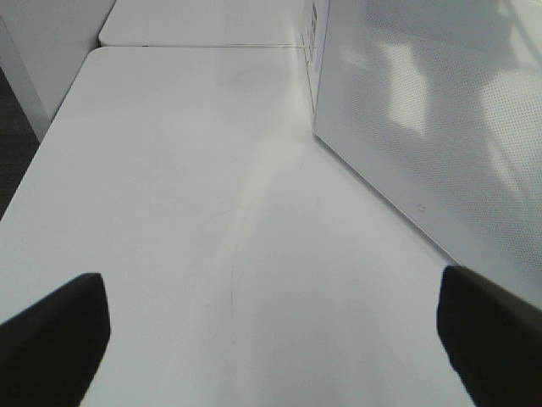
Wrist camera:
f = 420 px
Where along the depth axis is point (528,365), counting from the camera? The camera is 84 mm from point (528,365).
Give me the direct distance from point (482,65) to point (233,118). I get 347 mm.
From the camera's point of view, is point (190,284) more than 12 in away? yep
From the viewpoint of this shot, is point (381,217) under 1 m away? yep
